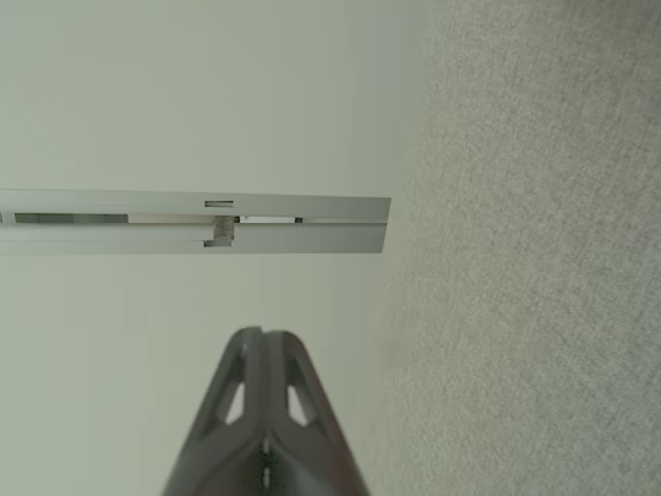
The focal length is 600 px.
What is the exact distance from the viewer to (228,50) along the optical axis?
1.957 ft

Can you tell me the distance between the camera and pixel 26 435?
0.682 meters

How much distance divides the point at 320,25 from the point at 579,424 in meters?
0.501

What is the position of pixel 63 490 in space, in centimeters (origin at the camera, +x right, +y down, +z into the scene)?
(-33.8, 31.0, 71.4)

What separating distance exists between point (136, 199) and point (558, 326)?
0.484 m

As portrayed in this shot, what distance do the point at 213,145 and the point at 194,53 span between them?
9.0 centimetres

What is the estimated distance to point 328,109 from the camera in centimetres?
64.6

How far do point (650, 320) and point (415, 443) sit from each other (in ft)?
0.648

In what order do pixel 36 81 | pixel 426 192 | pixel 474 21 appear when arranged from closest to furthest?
pixel 474 21
pixel 426 192
pixel 36 81

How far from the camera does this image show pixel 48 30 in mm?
538

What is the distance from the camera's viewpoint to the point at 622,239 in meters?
0.194

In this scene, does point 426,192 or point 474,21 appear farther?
point 426,192

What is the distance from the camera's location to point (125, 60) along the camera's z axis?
1.856 ft

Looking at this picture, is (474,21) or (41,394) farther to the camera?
(41,394)

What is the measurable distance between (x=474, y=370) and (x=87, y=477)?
618 millimetres

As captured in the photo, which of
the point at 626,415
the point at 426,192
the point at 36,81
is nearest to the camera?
the point at 626,415

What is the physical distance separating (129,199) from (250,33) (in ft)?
0.664

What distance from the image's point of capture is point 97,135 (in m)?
0.582

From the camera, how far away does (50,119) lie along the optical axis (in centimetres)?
56.5

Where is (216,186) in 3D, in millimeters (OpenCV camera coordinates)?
(-119, -64, 631)

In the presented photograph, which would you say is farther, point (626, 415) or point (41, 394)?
point (41, 394)

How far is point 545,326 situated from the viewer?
23.0 cm

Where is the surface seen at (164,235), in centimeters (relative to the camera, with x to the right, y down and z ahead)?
(-17.3, -1.3, 62.3)
